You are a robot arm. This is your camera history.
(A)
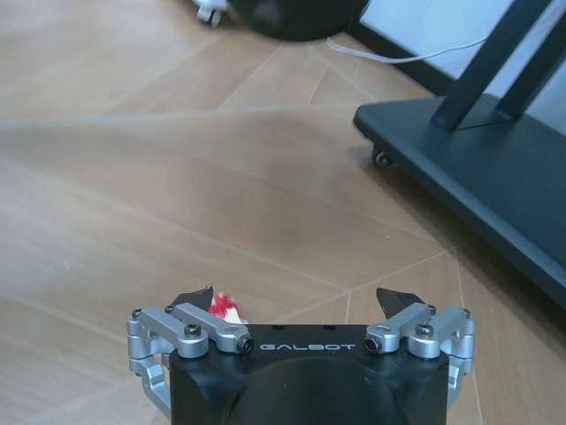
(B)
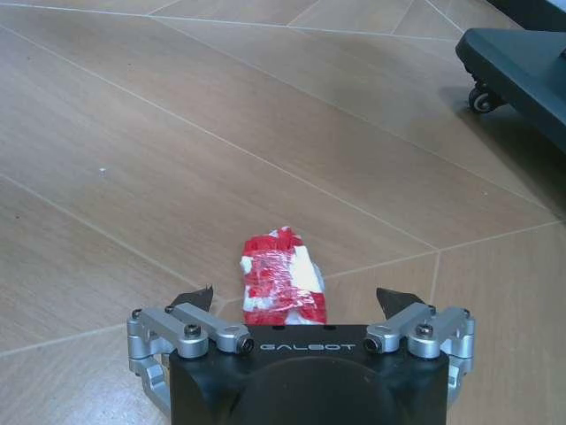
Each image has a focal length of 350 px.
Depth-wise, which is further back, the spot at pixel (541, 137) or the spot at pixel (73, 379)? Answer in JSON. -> {"value": "spot at pixel (541, 137)"}
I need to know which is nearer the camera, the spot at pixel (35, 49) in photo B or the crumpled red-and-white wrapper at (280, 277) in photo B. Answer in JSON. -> {"value": "crumpled red-and-white wrapper at (280, 277) in photo B"}
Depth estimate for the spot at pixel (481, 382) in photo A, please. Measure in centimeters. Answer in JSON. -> {"value_cm": 34.9}
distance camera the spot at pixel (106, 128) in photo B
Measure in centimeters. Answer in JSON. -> {"value_cm": 31.0}
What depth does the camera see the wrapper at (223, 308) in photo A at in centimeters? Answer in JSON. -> {"value_cm": 30.4}
